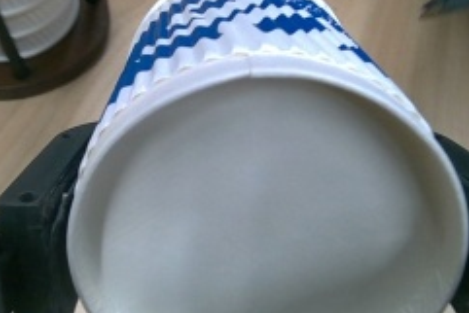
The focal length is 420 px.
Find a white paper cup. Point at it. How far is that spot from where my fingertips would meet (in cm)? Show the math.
Where the fingertips would meet: at (237, 154), depth ≈ 11.4 cm
White paper cup: at (267, 218), depth ≈ 7.1 cm
Ahead = object depth - fingertip depth = 7.1 - 11.4 = -4.3 cm
Right of the fingertips ≈ 0.1 cm
Down from the fingertips ≈ 0.8 cm
Total distance = sqrt(ahead^2 + right^2 + down^2) = sqrt((-4.3)^2 + 0.1^2 + 0.8^2) = 4.4 cm
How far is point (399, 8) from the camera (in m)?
0.288
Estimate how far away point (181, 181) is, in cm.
6.8
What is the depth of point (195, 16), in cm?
7.9
